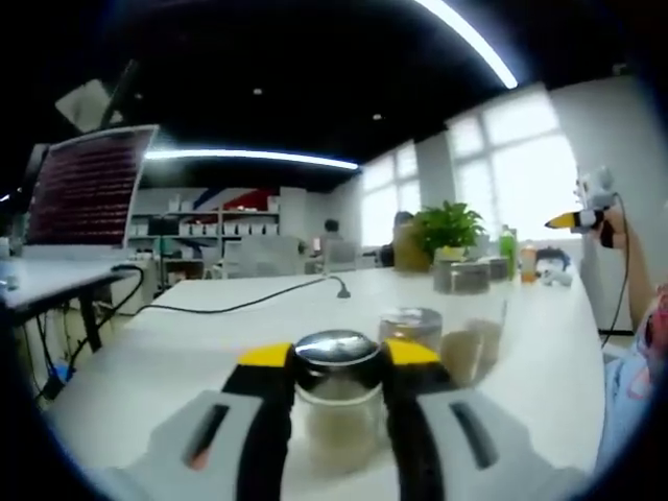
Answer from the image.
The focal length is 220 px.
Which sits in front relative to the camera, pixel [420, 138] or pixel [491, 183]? pixel [491, 183]
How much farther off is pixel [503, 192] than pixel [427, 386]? 186.5 cm
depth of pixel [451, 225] 90.7 cm
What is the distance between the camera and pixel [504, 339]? 22.2 cm
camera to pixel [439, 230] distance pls 92.9 cm
